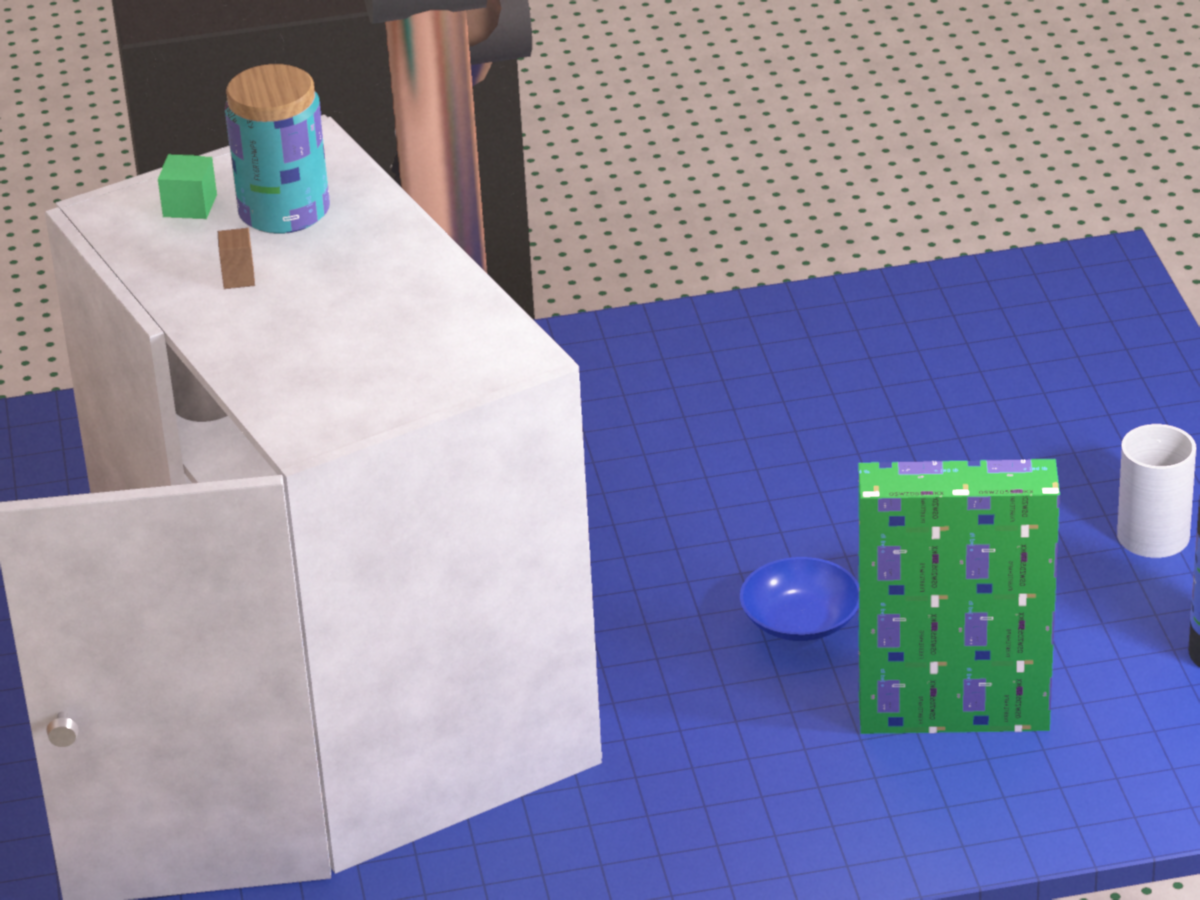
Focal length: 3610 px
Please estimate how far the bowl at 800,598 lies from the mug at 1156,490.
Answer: approx 0.37 m
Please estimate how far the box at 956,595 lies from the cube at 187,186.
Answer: approx 0.81 m
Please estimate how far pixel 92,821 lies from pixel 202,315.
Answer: approx 0.46 m
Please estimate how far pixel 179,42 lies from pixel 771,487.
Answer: approx 1.36 m
